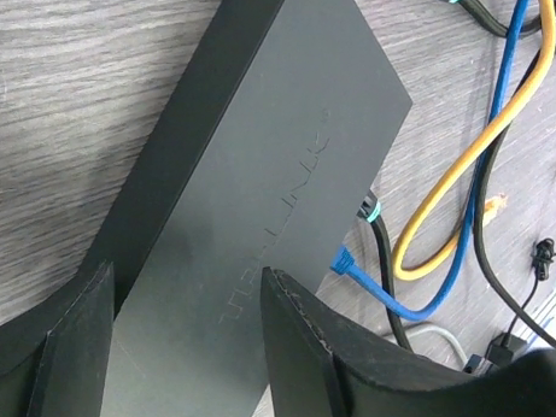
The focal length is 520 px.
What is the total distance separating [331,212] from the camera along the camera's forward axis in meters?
0.212

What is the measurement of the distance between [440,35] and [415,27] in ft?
0.097

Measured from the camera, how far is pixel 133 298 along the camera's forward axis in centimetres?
14.6

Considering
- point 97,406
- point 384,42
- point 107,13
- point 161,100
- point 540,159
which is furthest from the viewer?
point 540,159

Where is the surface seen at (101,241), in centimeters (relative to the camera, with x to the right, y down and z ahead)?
(-5.5, 1.0, 15.6)

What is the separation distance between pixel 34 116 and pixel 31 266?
0.147 feet

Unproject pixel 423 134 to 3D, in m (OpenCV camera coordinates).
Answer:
(0.082, -0.043, 0.315)

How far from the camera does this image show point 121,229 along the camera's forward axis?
154 mm

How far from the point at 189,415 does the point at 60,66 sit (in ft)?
0.419

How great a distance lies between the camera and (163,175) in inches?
6.04

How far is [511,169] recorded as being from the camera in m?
0.466

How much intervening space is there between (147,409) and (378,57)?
0.491 ft

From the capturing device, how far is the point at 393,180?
30.5 cm

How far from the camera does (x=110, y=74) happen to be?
14.4 cm

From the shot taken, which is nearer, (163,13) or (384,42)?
(163,13)

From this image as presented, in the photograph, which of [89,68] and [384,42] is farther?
[384,42]

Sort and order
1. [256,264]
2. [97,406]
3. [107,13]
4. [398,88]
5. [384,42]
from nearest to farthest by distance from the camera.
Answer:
[97,406], [107,13], [256,264], [398,88], [384,42]

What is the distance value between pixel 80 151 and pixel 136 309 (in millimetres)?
49

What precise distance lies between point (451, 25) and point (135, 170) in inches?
8.37

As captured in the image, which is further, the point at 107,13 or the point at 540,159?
the point at 540,159

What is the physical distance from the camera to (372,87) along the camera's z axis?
20.5 cm

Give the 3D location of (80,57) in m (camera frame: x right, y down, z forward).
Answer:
(-0.054, -0.042, 0.136)

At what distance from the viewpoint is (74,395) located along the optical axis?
9.2 cm
